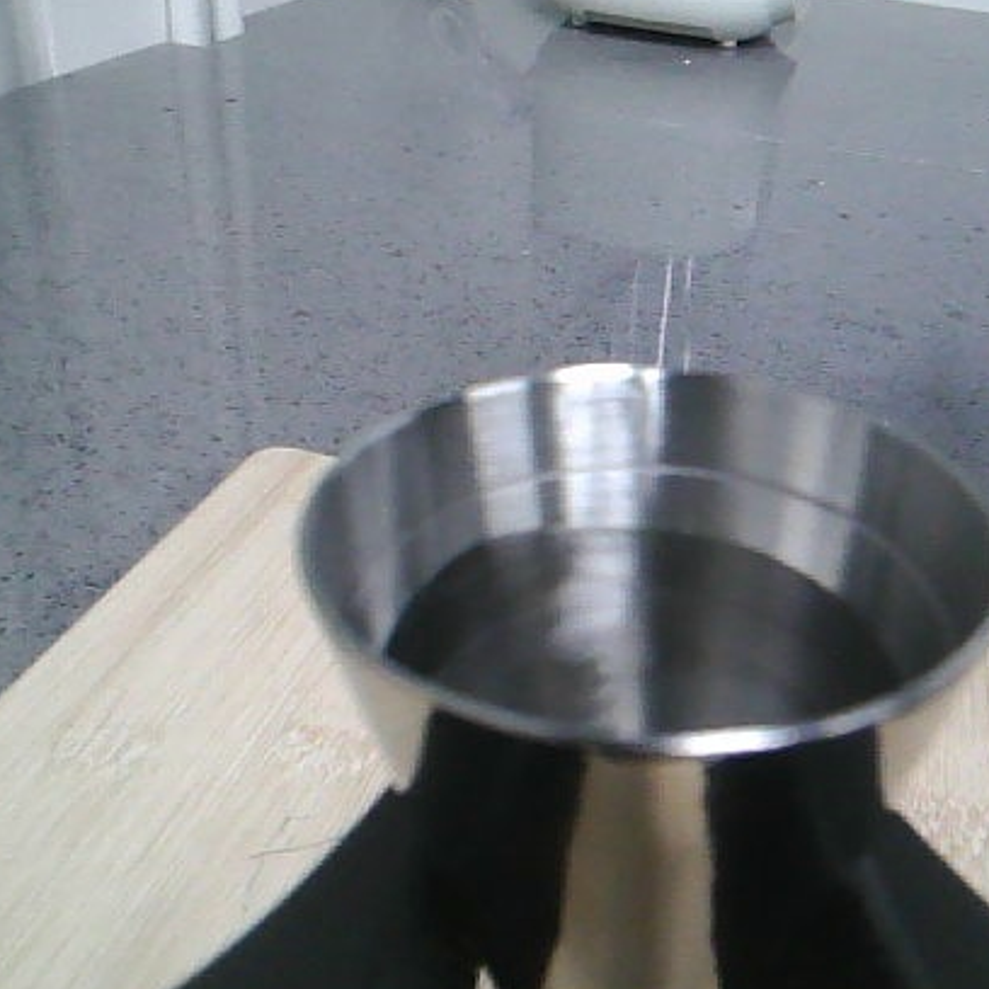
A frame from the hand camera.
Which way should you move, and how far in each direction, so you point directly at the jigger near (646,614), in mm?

1 millimetre to the right, 22 millimetres up

